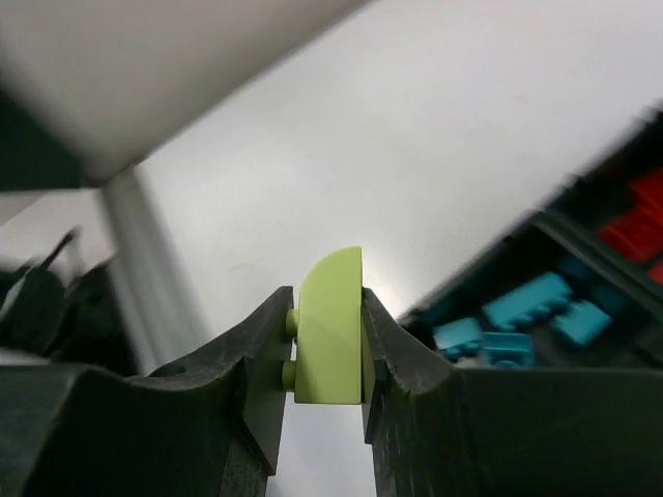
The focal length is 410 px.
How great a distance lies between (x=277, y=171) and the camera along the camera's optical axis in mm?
512

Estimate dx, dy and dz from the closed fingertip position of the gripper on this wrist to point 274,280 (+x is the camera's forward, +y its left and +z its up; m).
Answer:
(0.294, 0.067, -0.019)

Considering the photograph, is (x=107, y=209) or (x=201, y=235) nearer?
(x=201, y=235)

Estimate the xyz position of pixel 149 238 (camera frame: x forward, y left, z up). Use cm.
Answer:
(53.0, 25.0, 0.9)

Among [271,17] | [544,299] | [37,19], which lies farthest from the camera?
[271,17]

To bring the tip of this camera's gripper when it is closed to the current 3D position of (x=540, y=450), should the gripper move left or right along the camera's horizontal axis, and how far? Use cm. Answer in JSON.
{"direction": "right", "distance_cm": 2.1}

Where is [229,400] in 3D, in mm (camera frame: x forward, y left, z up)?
(64, 18, -25)

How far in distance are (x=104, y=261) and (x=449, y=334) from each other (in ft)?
1.455

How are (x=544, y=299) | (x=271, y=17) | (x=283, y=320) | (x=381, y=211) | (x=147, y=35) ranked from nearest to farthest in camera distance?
(x=283, y=320)
(x=544, y=299)
(x=381, y=211)
(x=147, y=35)
(x=271, y=17)

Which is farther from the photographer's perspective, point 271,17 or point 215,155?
point 271,17

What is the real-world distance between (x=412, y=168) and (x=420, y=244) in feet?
0.316

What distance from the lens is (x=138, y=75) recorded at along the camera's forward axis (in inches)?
22.56

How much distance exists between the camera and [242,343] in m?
0.092

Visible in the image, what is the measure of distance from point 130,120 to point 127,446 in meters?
0.676

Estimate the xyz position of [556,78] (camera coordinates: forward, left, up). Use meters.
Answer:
(0.455, -0.245, 0.189)

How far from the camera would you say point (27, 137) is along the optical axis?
5.71 inches

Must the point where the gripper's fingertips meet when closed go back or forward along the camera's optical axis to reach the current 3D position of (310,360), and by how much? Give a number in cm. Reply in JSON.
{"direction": "back", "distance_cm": 3.2}

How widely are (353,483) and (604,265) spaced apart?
0.258 m

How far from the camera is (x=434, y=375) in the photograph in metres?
0.073

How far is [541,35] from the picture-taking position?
1.605 feet

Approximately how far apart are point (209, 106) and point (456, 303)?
0.511 m

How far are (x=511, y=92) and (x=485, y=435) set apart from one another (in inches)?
20.01

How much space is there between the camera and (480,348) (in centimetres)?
32.4

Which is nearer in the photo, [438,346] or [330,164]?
[438,346]

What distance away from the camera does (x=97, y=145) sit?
2.004 feet

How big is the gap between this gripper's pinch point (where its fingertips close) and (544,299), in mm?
243

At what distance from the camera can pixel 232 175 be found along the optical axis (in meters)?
0.532
